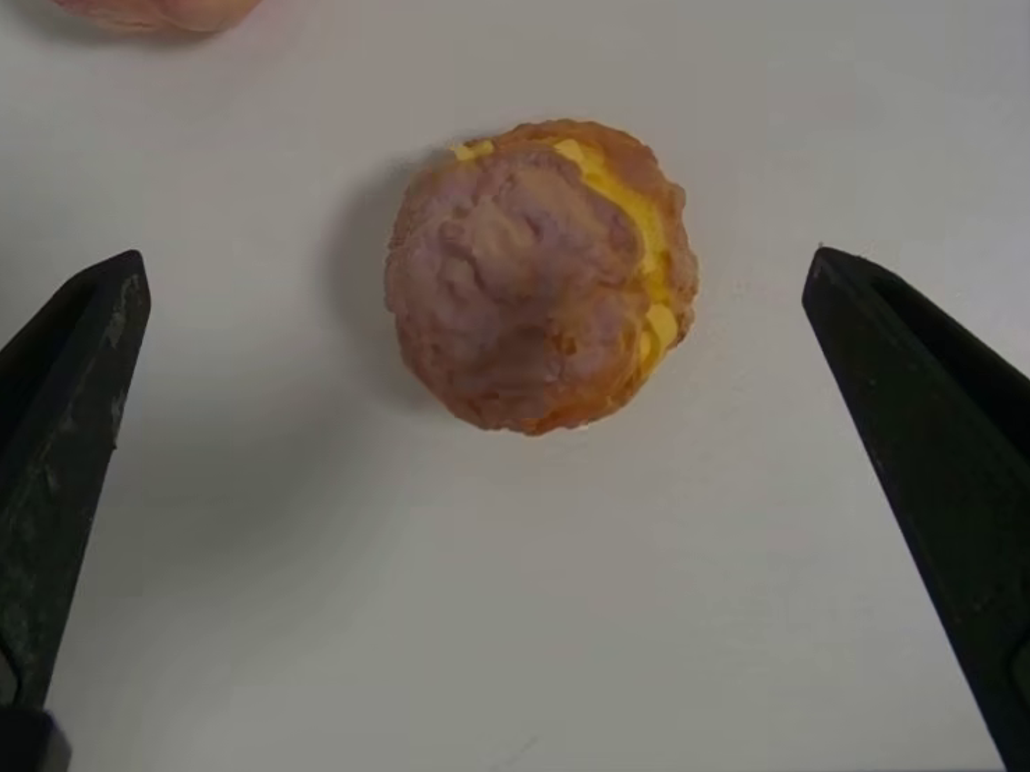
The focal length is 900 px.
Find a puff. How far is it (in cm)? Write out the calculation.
Location: (542, 276)
Edge pixels: (388, 308), (692, 248)
Size in the image = √((692 - 388)² + (308 - 248)²) = 310 px
True size ≈ 7.2 cm
Distance from the camera = focal length · true size / size in the image = 900 · 7.2 / 310 = 20.9 cm
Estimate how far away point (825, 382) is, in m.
0.24
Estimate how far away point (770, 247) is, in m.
0.24
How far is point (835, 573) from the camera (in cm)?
23.7
